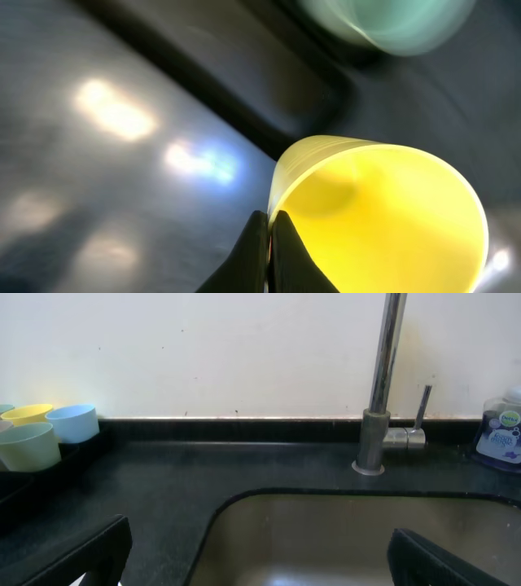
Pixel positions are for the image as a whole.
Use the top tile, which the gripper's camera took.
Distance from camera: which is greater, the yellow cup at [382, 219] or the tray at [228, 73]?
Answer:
The tray
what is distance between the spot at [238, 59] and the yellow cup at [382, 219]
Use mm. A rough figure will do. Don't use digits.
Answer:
One hundred sixty-five millimetres
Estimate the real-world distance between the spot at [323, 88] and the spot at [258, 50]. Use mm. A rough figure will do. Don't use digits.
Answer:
Sixty-nine millimetres
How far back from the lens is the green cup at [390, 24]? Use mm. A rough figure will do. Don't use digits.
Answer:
Two hundred thirty-five millimetres
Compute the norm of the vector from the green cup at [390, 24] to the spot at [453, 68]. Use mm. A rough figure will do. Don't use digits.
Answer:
Eighty-three millimetres
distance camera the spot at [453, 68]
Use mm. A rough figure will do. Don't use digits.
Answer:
Two hundred fifty-seven millimetres
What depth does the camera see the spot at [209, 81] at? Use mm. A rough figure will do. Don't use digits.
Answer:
Two hundred twenty-eight millimetres
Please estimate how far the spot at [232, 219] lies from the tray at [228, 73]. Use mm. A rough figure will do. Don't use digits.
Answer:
One hundred forty-five millimetres
